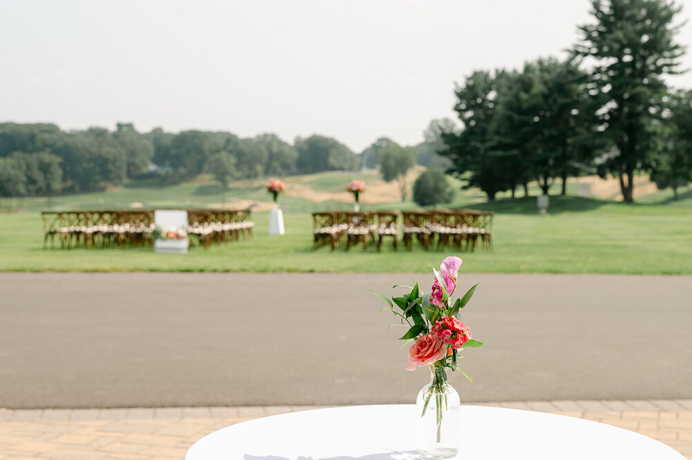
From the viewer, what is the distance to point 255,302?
445 inches

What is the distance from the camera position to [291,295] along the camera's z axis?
1219cm

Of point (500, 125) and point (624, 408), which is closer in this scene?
point (624, 408)

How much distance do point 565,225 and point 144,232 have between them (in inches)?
760

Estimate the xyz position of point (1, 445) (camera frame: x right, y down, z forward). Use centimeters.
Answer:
(-201, 126, 477)

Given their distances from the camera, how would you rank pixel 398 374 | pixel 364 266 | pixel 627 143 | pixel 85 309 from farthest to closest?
pixel 627 143 > pixel 364 266 > pixel 85 309 > pixel 398 374

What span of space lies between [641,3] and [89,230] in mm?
45497

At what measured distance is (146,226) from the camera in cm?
2273

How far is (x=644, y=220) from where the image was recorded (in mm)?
38276

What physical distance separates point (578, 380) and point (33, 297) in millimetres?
8509

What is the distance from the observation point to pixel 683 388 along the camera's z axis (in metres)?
6.18

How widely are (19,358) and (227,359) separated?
1.88 metres

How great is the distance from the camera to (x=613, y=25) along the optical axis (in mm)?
55805

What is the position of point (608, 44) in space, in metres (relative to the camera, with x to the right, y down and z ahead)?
(17.31, -12.24, 53.61)

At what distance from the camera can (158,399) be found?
19.1 ft

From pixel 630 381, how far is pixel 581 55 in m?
53.7

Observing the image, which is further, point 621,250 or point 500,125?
point 500,125

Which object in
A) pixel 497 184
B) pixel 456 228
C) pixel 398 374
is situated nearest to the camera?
pixel 398 374

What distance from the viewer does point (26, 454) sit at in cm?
458

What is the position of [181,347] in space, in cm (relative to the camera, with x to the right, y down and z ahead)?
(-161, 115, 797)

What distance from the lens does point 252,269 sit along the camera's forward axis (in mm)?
16148

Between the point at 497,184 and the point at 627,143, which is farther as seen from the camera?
the point at 497,184

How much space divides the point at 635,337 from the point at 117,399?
5424mm
